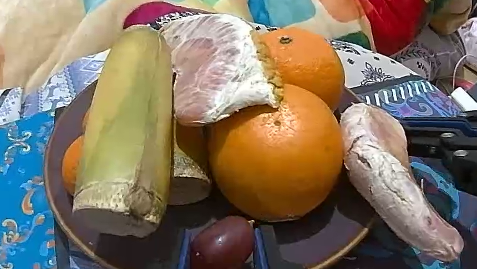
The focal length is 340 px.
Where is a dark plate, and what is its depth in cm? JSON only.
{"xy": [329, 232], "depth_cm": 14.8}
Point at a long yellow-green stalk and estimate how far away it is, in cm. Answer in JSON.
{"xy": [123, 179], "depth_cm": 10.0}
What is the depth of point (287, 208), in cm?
14.3
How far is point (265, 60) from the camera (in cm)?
15.4
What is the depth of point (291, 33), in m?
0.193
